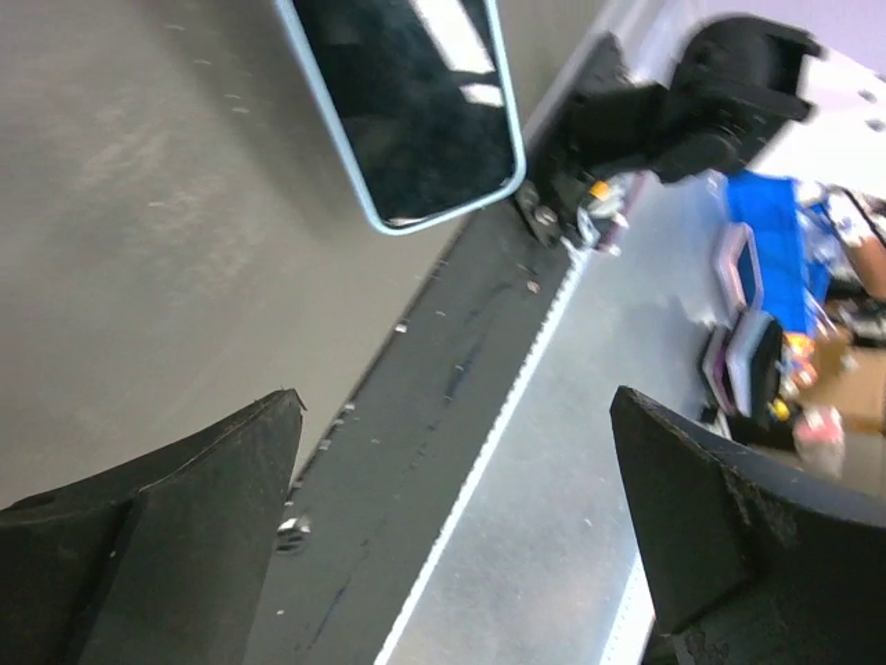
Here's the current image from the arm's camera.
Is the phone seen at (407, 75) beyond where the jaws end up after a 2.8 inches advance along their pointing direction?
yes
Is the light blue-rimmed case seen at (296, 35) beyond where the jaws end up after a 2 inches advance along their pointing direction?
yes
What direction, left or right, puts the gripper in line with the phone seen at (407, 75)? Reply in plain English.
Left!
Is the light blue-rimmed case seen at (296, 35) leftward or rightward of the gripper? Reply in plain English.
The answer is left.
